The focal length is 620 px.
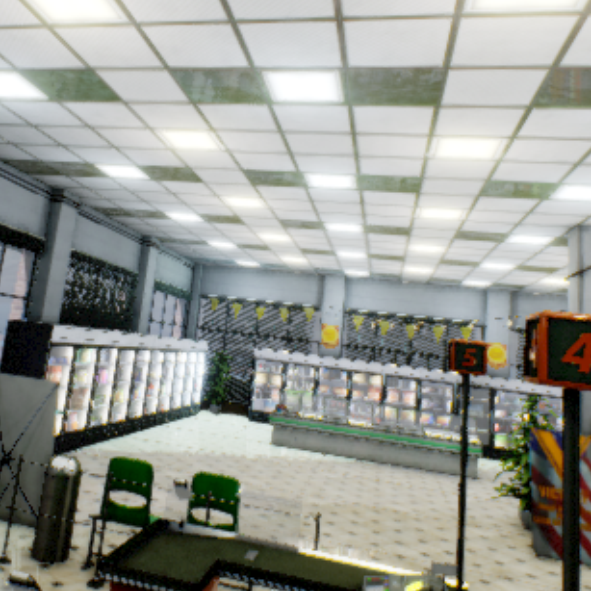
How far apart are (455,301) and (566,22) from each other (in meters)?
16.8

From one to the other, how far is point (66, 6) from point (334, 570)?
15.7ft

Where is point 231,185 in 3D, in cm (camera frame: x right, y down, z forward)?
(-113, -194, 1046)

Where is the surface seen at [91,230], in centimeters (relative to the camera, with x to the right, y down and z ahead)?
(-479, -156, 1382)

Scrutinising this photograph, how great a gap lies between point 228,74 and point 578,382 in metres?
5.05

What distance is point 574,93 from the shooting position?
5.94m

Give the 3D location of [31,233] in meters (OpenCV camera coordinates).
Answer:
(-5.03, -1.19, 11.11)

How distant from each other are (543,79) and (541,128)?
1.24 metres

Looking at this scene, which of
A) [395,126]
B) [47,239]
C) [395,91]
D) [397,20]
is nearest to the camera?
[397,20]

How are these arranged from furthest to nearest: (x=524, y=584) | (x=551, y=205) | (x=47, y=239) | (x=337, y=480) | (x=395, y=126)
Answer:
(x=337, y=480), (x=47, y=239), (x=551, y=205), (x=524, y=584), (x=395, y=126)

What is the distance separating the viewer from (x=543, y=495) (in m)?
9.87

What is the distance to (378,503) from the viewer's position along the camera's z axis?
11421mm

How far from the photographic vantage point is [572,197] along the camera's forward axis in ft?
31.0

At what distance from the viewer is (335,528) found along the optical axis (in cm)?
939

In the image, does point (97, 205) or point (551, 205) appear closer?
point (551, 205)

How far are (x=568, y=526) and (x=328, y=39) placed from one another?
4.36 meters

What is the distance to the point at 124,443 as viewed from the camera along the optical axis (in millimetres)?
13330

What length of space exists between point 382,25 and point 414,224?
755 centimetres

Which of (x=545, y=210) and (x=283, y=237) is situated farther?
(x=283, y=237)

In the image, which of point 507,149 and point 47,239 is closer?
point 507,149

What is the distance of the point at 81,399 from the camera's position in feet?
40.2

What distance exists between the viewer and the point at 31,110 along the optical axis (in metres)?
7.42

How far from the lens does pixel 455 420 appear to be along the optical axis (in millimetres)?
20279
